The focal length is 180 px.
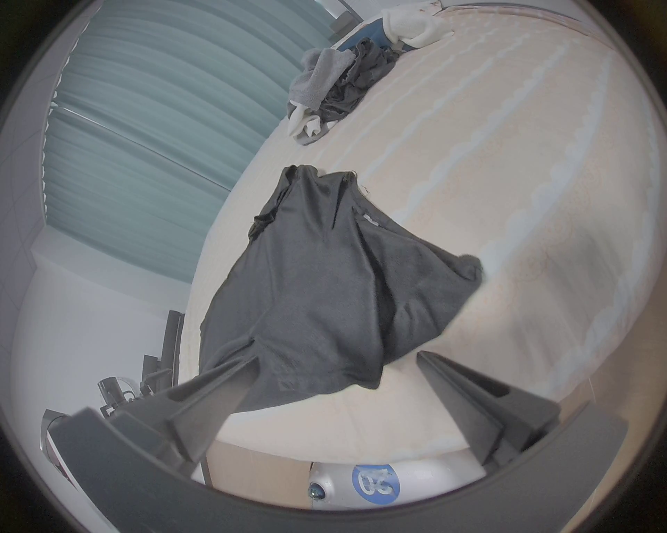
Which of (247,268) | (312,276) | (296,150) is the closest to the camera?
(312,276)

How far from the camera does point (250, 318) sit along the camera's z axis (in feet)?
0.854

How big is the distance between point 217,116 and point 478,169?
5.694 ft

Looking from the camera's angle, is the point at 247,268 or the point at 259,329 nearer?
the point at 259,329

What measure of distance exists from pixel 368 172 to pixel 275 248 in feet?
0.551

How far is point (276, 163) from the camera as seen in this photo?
1.593 ft

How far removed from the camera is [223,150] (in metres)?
1.210

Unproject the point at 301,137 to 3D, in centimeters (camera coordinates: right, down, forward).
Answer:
(-7.2, -28.8, 34.8)

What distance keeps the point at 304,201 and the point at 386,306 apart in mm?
183

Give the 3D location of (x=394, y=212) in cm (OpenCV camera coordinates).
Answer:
(5.3, -4.6, 14.6)

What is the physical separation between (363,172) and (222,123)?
1.616 m

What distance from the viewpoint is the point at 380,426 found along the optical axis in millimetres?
98

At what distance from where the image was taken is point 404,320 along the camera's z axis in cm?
10.6

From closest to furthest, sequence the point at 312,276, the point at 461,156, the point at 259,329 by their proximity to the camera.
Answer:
the point at 461,156, the point at 312,276, the point at 259,329

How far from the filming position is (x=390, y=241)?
13.1 cm

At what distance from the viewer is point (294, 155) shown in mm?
398

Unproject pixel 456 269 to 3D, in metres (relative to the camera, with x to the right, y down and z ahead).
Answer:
(0.073, 0.001, 0.094)

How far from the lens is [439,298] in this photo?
3.77 inches

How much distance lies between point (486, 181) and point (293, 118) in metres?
0.382

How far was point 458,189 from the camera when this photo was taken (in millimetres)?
111

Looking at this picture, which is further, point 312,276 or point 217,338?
point 217,338

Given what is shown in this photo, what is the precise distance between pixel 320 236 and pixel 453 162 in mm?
149

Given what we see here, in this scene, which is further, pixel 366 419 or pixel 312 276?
pixel 312 276
